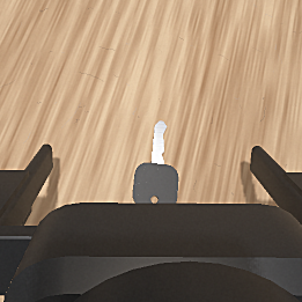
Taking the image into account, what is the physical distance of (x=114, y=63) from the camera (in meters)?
0.207

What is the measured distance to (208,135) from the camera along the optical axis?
0.203 meters

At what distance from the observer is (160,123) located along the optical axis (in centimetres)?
19.9

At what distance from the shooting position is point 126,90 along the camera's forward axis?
0.204 m

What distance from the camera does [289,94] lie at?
21.4 cm

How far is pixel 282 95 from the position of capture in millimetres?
213

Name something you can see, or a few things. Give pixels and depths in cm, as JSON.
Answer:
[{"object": "key", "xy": [156, 175], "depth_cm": 19.2}]

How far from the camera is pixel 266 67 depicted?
0.216m

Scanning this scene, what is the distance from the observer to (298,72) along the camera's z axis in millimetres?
218
